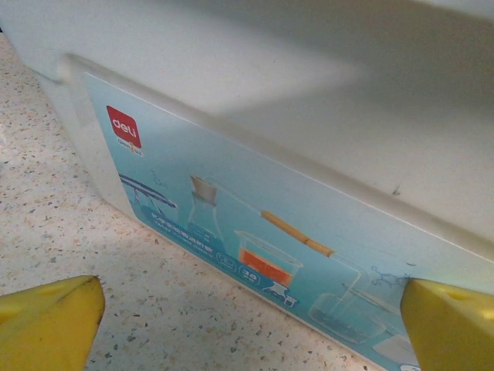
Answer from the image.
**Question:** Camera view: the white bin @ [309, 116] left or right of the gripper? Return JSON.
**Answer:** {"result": "right"}

